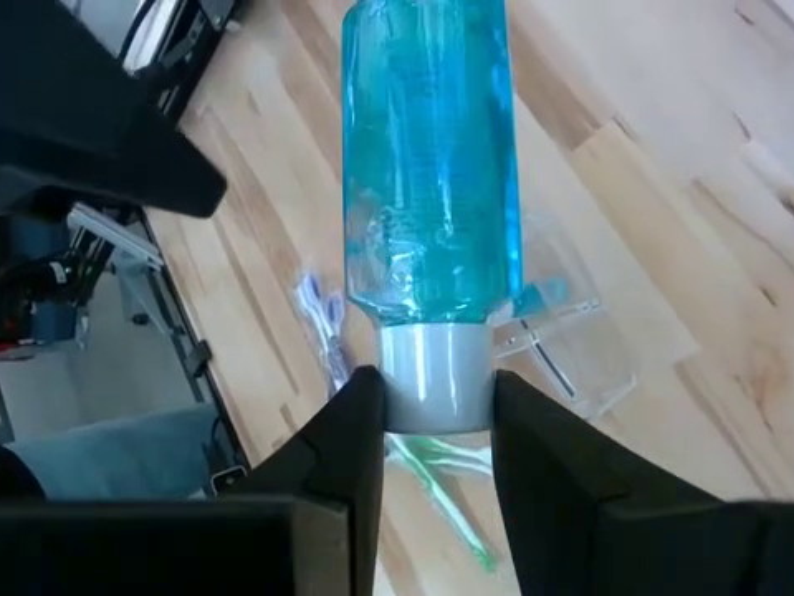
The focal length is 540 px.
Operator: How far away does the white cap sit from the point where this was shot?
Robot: 9.6 cm.
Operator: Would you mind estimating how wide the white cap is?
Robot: 2.0 cm.
